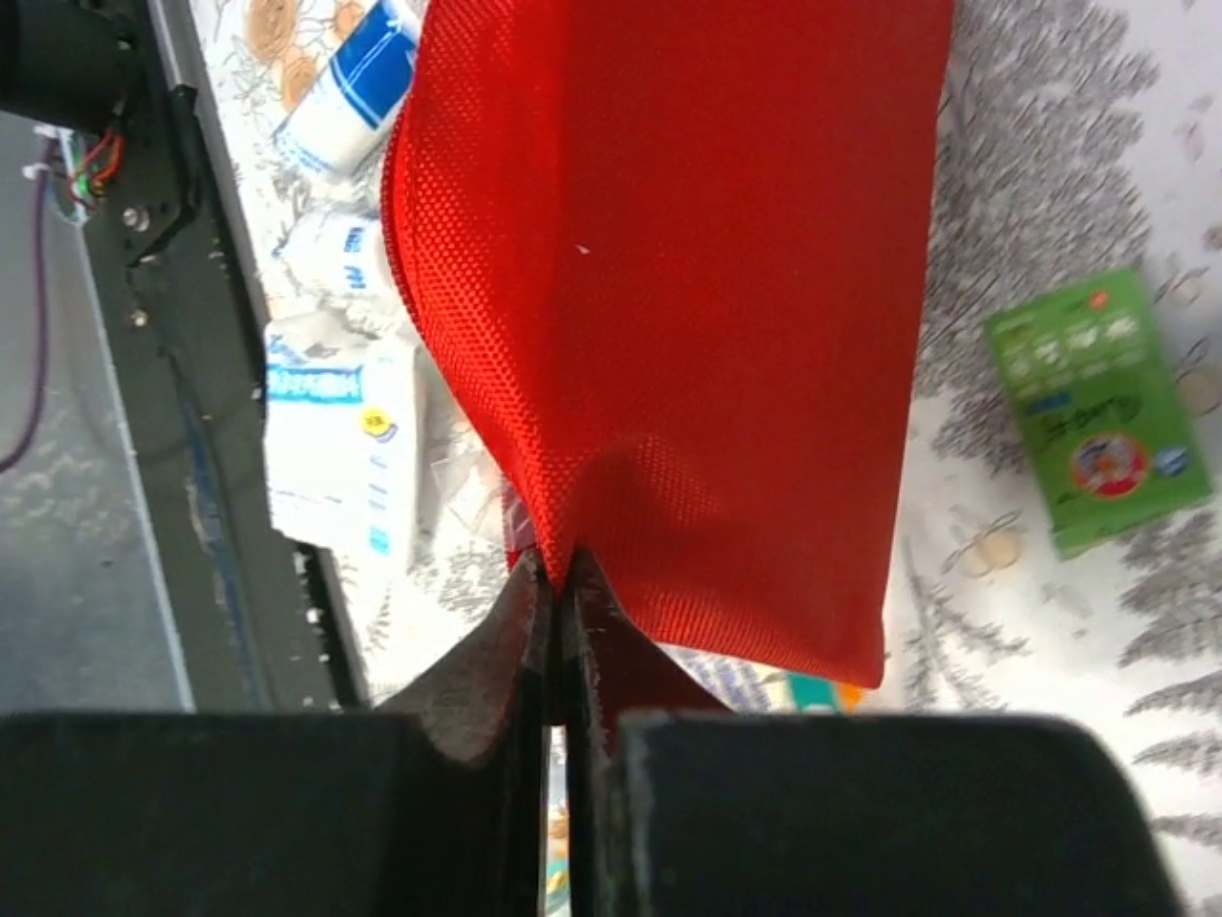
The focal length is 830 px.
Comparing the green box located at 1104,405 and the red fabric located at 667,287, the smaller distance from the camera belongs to the red fabric.
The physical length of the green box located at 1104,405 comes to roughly 63 mm.
